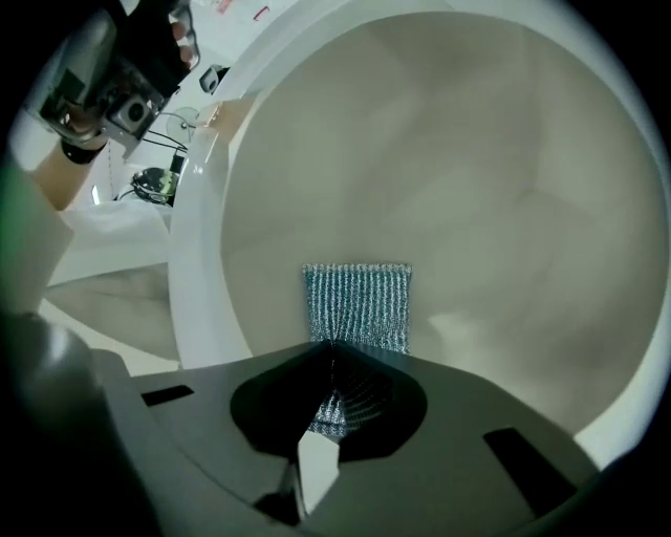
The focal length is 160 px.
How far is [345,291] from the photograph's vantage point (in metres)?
0.12

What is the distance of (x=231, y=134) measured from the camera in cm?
10.5
